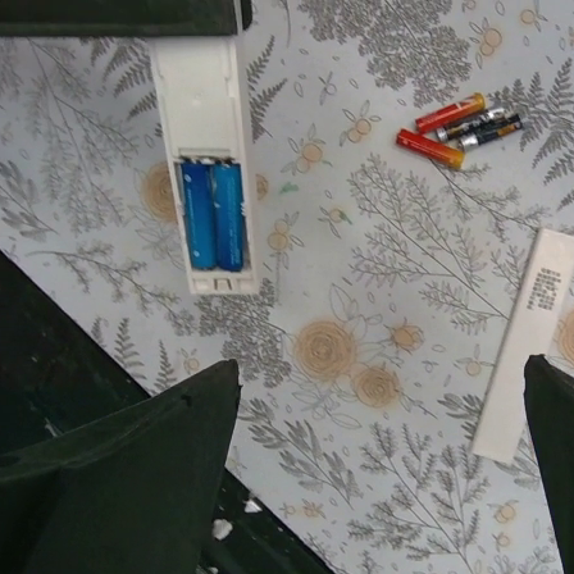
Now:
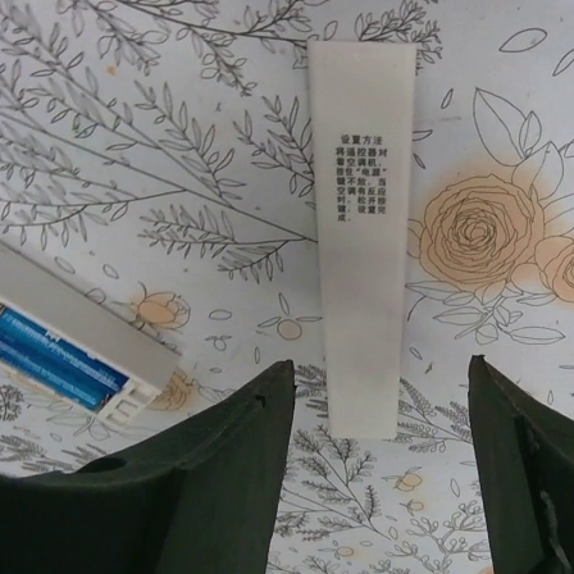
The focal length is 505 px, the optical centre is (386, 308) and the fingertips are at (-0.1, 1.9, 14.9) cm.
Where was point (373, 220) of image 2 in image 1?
[544, 312]
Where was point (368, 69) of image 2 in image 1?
[561, 245]
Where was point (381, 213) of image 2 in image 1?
[549, 309]
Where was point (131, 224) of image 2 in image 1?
[418, 285]
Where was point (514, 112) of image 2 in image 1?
out of view
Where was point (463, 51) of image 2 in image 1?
out of view
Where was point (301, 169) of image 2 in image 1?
[514, 281]
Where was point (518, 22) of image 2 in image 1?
out of view
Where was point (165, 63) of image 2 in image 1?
[473, 221]
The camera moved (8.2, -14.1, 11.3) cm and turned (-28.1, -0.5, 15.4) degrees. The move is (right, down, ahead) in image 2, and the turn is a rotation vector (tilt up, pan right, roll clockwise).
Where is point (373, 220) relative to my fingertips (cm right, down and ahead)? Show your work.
Match in image 1: (544, 312)
Lens distortion: small
Corrected for the turn = (544, 312) rotated by (28.1, 0.5, -15.4) degrees = (531, -7)
Shift in y = -7 - 220 = -227 px
Pixels from centre = -7 - 308 = -315 px
Depth = (focal length * move down - pixels from centre * move ahead) / shift = (505 * (-14.1) - (-315) * 11.3) / (-227) = (-7120.5 - (-3559.5)) / (-227) = -3561 / (-227) = 15.7 cm
Right of the camera = (x - centre x) * depth / focal length = (373 - 386) * 15.7 / 505 = -0.4 cm
Down from the camera = (y - centre y) * depth / focal length = (220 - 308) * 15.7 / 505 = -2.7 cm
From the fingertips = (right, down, depth) - fingertips = (-0.4, -2.7, 15.7) - (-0.1, 1.9, 14.9) = (-0.3, -4.6, 0.8) cm
Would the fingertips close on that exact spot? no
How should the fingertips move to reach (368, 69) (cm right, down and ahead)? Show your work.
Match in image 1: (561, 245)
Lens distortion: small
Corrected for the turn = (561, 245) rotated by (28.1, 0.5, -15.4) degrees = (542, -109)
Shift in y = -109 - 69 = -178 px
Pixels from centre = -109 - 308 = -417 px
Depth = (focal length * move down - pixels from centre * move ahead) / shift = (505 * (-14.1) - (-417) * 11.3) / (-178) = (-7120.5 - (-4712.1)) / (-178) = -2408.4 / (-178) = 13.5 cm
Right of the camera = (x - centre x) * depth / focal length = (368 - 386) * 13.5 / 505 = -0.5 cm
Down from the camera = (y - centre y) * depth / focal length = (69 - 308) * 13.5 / 505 = -6.4 cm
From the fingertips = (right, down, depth) - fingertips = (-0.5, -6.4, 13.5) - (-0.1, 1.9, 14.9) = (-0.4, -8.3, -1.4) cm
Would the fingertips close on that exact spot? no
